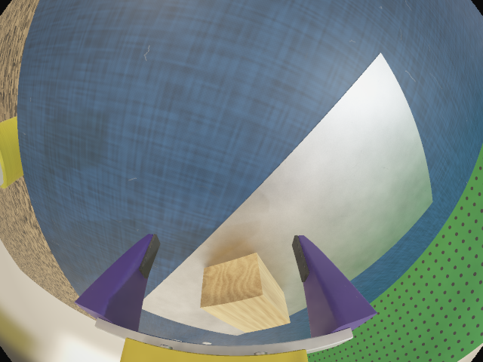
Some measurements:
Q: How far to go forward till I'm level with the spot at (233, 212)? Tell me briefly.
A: The spot at (233, 212) is 2.7 centimetres ahead.
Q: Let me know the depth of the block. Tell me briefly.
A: About 12.6 centimetres from the camera.
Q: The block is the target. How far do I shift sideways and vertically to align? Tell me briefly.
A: I'd say 1.3 centimetres to the right and 5.0 centimetres down.
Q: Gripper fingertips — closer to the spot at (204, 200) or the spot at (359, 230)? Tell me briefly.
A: I'd say the spot at (204, 200).
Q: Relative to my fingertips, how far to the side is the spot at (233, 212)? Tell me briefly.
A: About 0.6 centimetres to the right, I think.
